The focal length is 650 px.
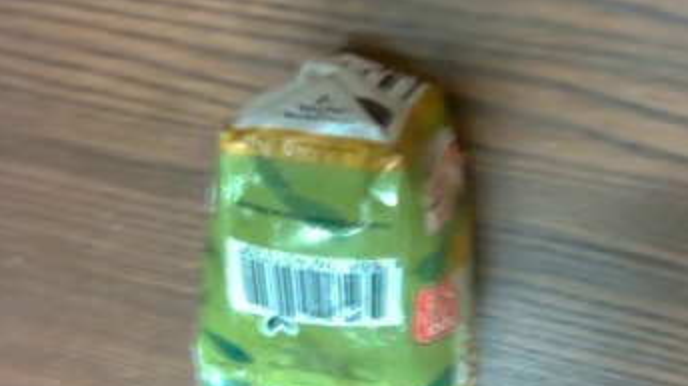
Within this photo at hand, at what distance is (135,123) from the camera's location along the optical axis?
19.4cm

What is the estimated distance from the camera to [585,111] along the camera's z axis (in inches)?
6.23

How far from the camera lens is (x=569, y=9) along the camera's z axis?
151 mm

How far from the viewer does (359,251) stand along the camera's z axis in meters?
0.130

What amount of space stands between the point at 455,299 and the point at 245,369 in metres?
0.052

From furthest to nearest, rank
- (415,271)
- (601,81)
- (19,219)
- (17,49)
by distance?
(19,219) > (17,49) > (601,81) > (415,271)

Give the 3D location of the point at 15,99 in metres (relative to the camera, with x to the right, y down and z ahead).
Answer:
(-0.096, -0.027, 0.203)

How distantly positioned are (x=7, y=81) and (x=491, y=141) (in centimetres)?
14.2

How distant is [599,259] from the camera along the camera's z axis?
0.170 m

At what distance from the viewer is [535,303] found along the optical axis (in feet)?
0.591

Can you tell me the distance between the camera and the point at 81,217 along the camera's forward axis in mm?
212

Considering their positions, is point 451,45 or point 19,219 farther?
point 19,219

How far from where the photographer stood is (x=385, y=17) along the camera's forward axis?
164mm

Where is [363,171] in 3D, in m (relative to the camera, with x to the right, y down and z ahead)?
(0.004, -0.004, 0.124)

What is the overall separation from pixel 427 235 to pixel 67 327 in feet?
0.504

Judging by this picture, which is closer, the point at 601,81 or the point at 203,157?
the point at 601,81

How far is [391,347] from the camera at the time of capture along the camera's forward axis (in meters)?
0.142

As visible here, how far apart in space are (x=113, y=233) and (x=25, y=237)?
1.31 inches

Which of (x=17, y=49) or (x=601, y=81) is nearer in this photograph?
(x=601, y=81)

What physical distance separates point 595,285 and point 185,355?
0.135 meters

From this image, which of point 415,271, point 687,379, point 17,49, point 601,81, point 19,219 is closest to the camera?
point 415,271

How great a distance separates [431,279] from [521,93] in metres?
0.056

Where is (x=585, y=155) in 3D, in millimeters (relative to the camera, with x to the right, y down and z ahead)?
(62, -10, 162)
